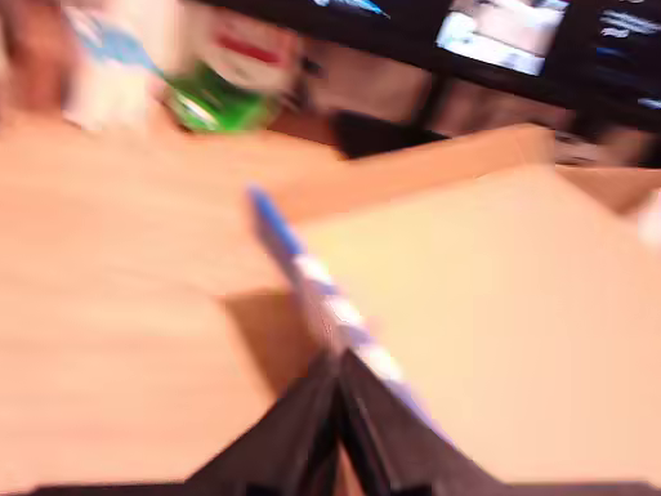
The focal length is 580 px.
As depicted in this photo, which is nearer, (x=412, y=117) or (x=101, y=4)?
(x=101, y=4)

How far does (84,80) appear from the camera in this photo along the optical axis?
435mm

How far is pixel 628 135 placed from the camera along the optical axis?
70.5 centimetres

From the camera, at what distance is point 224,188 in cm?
44.1

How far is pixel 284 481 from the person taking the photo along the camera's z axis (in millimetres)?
79

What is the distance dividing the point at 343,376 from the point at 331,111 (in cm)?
55.1

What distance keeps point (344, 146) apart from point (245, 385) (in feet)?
1.122

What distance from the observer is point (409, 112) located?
2.134ft

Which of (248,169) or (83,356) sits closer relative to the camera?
(83,356)

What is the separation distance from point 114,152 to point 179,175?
51 mm

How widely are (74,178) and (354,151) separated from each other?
0.901ft

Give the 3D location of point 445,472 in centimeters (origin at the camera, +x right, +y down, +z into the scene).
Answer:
(1.6, 3.1, 8.1)

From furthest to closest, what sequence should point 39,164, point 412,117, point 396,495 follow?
point 412,117
point 39,164
point 396,495

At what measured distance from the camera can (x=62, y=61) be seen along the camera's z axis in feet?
1.389

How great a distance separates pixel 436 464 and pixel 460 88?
64.7 cm

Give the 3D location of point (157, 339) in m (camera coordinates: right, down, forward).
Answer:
(-0.087, 0.046, 0.294)

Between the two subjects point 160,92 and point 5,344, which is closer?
point 5,344

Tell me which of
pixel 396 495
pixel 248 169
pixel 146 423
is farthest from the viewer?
pixel 248 169

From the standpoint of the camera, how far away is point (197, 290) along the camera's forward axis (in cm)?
33.4

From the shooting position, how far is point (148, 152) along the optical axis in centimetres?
45.0

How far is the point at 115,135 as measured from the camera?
453 mm

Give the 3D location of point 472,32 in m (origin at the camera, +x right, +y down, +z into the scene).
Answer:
(0.118, -0.180, 0.489)

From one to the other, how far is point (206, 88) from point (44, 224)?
249 mm
